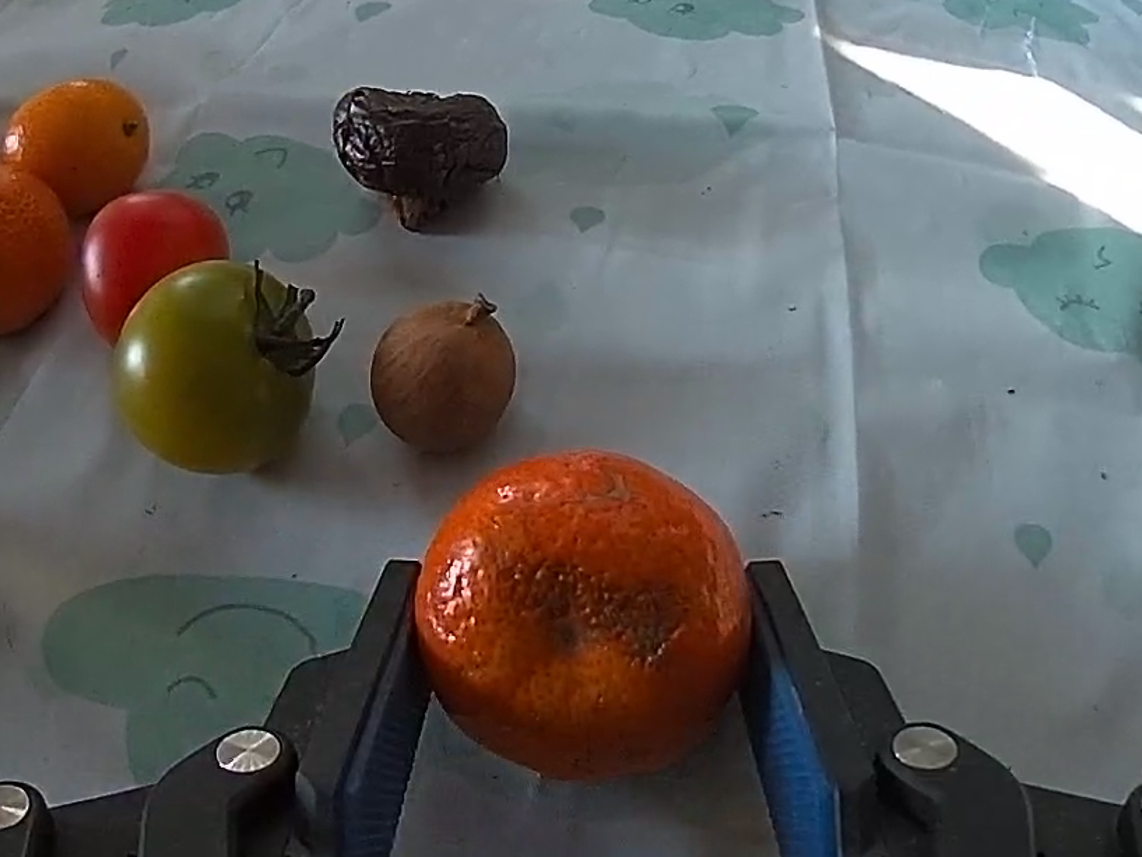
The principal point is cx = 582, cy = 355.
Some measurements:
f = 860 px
<question>Report the vector from the camera to the mandarin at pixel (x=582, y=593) as three numbers in inches, with axes x right, y down, z forward.</question>
<answer>(0.0, 1.0, 3.8)</answer>
